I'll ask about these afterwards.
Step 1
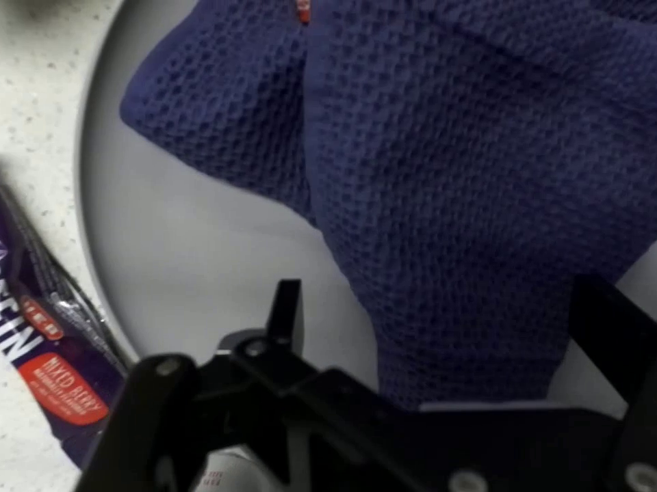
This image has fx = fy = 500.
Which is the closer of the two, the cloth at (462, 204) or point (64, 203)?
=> the cloth at (462, 204)
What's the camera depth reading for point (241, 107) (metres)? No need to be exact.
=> 0.17 m
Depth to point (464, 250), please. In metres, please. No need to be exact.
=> 0.17 m
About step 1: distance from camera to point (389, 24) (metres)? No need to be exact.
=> 0.14 m
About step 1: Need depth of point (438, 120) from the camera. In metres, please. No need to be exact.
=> 0.16 m
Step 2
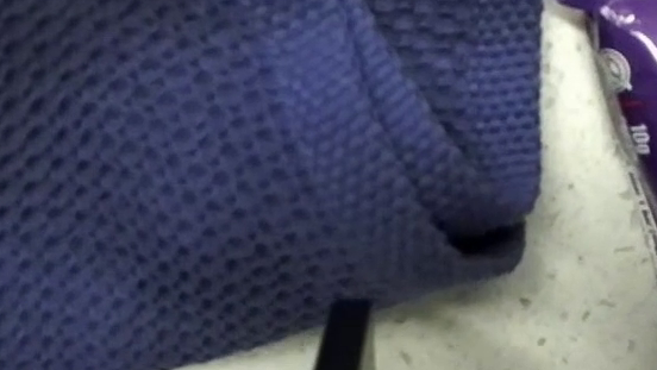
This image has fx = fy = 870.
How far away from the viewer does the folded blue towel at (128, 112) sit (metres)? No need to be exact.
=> 0.18 m
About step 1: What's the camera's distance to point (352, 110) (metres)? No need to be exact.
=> 0.15 m
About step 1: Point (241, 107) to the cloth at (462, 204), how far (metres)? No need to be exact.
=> 0.08 m
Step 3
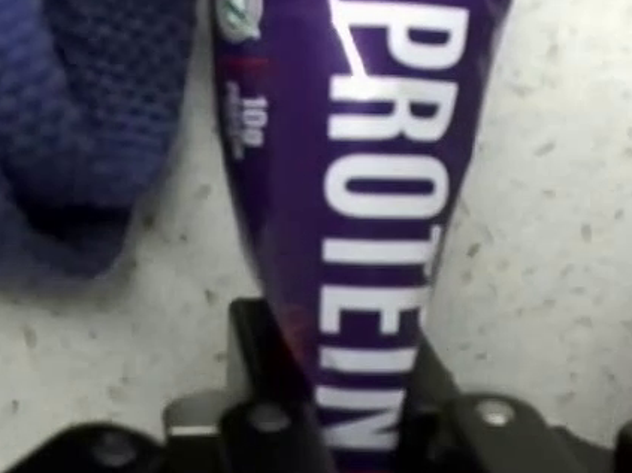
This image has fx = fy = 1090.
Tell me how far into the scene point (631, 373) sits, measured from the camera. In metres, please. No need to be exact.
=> 0.20 m
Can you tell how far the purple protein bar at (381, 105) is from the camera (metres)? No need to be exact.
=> 0.12 m
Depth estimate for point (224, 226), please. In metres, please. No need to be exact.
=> 0.18 m
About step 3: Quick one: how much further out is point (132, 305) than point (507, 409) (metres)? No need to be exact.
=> 0.05 m
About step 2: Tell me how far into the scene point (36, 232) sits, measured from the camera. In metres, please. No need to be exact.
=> 0.19 m
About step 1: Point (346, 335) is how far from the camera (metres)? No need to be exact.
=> 0.22 m
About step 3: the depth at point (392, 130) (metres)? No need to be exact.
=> 0.13 m
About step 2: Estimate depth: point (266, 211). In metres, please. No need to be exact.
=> 0.18 m
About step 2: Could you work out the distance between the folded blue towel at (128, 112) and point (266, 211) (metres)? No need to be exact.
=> 0.03 m
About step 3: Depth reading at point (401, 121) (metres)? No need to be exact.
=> 0.13 m
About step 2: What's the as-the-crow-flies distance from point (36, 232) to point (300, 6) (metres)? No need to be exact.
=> 0.08 m
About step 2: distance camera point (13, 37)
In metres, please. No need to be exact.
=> 0.17 m
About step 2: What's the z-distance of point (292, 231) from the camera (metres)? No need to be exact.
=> 0.18 m
